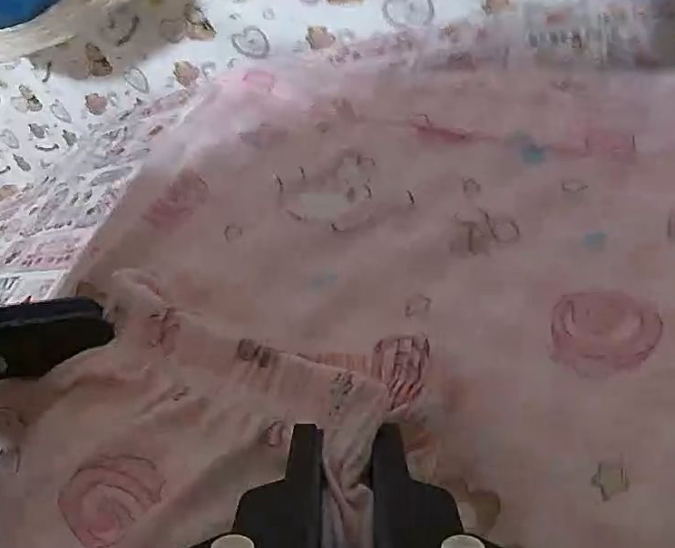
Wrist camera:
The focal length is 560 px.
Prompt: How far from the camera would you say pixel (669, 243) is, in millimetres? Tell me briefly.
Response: From the viewpoint of this photo, pixel (669, 243) is 133 millimetres away.

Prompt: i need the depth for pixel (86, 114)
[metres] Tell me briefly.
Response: The camera sees pixel (86, 114) at a depth of 0.517 metres.

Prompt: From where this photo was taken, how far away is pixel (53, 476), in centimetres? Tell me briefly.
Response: In camera coordinates, pixel (53, 476) has a depth of 14.2 centimetres.

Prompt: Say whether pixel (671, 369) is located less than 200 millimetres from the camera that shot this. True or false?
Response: True.

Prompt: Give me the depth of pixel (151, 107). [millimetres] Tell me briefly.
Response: The z-distance from the camera to pixel (151, 107) is 428 millimetres.

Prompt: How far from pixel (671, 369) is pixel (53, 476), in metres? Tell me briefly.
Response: A string stretched from pixel (53, 476) to pixel (671, 369) would measure 0.169 metres.

